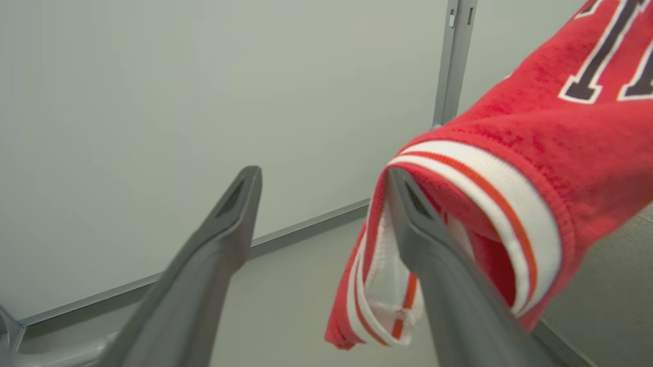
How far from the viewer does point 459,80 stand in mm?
753

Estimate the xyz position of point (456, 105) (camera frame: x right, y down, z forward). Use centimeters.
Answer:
(32.3, -19.6, 78.5)

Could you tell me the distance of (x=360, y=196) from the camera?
2.616ft

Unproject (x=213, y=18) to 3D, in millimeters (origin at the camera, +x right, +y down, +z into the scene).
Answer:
(-173, -254, 467)

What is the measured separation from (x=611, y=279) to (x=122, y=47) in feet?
2.381

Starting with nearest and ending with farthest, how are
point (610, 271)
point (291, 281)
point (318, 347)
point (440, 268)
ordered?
point (440, 268)
point (610, 271)
point (318, 347)
point (291, 281)

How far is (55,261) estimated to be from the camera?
1.745 ft

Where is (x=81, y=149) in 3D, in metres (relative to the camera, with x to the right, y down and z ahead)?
(-0.388, -0.055, 0.470)

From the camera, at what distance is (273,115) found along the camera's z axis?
590 mm

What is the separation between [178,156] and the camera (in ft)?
1.788

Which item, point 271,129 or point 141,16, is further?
point 271,129

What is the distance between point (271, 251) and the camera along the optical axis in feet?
2.620

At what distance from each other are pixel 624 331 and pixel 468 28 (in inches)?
24.24

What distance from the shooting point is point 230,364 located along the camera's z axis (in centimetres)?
56.8

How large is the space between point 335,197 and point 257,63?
1.190 ft

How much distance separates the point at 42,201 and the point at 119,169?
0.431ft

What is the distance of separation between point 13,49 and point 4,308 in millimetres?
479

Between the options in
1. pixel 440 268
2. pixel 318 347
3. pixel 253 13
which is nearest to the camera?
pixel 440 268

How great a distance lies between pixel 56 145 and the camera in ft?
1.481

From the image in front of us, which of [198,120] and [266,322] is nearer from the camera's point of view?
[198,120]

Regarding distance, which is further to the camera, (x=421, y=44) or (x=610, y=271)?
(x=421, y=44)

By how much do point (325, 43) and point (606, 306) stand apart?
1.890 feet

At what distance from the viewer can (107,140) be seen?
0.481m
